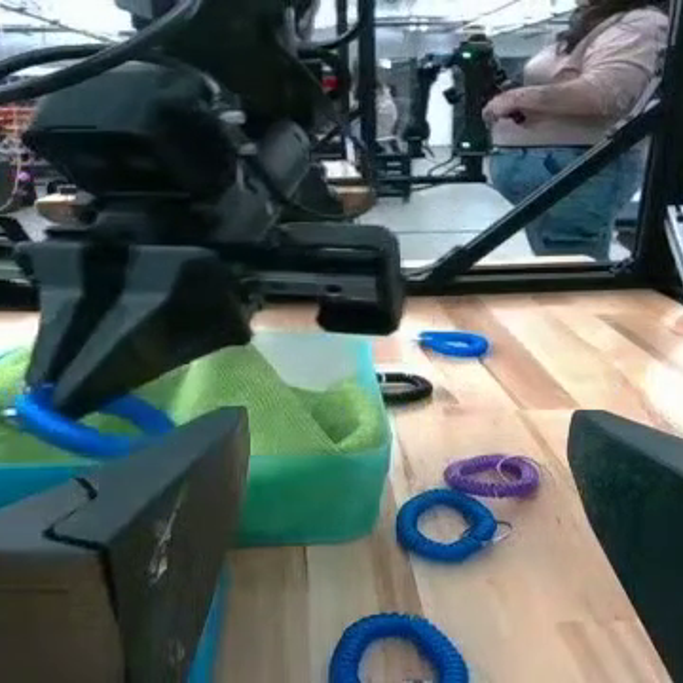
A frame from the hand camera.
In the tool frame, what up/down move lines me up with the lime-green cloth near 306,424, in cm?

The up/down offset of the lime-green cloth near 306,424 from the tool axis, in gripper coordinates, is 7.9 cm down.

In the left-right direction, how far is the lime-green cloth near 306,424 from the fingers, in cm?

3.0 cm left to line up with the lime-green cloth near 306,424.

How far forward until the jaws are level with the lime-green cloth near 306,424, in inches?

Looks like 6.7 in.

